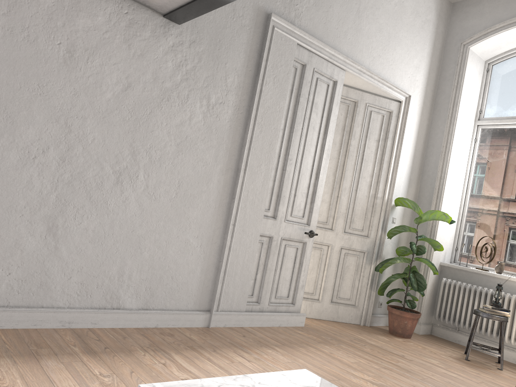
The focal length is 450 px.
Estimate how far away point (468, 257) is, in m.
5.588
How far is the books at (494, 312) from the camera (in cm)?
480.6
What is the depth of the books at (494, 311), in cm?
480.0
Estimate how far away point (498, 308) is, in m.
4.787
